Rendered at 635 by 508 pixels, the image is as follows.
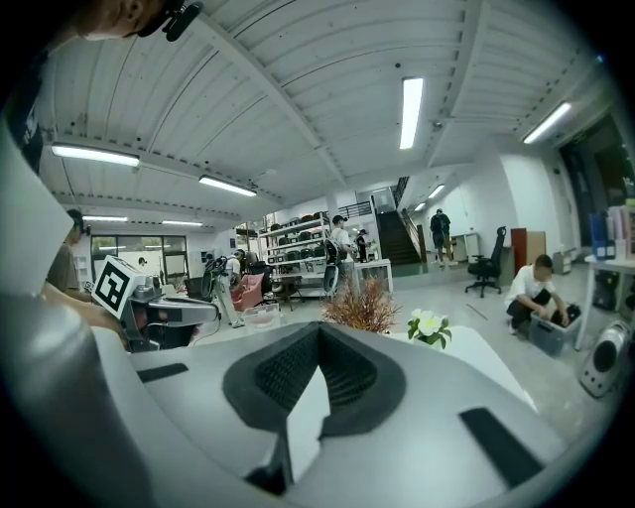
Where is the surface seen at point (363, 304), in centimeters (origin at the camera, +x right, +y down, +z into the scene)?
(11.4, 13.9, 37.1)

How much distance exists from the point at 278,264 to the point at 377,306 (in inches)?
143.12

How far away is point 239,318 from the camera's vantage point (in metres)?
2.462

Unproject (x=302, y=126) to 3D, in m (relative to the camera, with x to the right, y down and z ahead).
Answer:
(-0.217, -1.539, 1.540)

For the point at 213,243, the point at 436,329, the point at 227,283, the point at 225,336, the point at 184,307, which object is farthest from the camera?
the point at 213,243

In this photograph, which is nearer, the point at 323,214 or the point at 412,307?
the point at 412,307

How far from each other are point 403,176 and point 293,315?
3.716 m

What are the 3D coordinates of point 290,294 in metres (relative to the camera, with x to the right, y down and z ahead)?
(-0.665, 0.980, 3.288)

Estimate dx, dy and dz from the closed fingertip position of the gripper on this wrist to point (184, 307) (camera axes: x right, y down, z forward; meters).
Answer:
(-0.182, 0.025, 0.053)

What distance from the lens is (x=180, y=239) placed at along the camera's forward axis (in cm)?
428.8

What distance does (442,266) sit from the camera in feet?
10.332

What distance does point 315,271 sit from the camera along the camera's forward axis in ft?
11.698

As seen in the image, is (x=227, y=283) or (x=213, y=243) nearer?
(x=227, y=283)

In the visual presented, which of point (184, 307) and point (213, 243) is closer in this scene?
point (184, 307)

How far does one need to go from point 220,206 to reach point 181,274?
117.87 inches

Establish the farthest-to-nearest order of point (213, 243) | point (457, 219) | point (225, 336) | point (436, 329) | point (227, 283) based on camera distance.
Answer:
point (213, 243) → point (457, 219) → point (227, 283) → point (225, 336) → point (436, 329)

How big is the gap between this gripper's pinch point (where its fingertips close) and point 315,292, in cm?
348.4

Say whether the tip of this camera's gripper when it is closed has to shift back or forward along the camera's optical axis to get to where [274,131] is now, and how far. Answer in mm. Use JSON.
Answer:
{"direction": "forward", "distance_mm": 1603}

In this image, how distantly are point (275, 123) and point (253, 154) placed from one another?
736 mm

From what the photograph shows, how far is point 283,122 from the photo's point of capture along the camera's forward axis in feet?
5.182

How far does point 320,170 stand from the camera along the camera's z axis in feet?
9.735

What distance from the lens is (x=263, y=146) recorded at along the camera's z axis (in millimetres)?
1976

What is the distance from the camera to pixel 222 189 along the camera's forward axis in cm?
291.1

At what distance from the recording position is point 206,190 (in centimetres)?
276.4

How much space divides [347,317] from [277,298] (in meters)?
3.417

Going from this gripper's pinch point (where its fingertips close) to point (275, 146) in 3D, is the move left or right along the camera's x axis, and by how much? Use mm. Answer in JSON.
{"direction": "left", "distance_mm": 689}

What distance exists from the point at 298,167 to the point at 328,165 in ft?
2.074
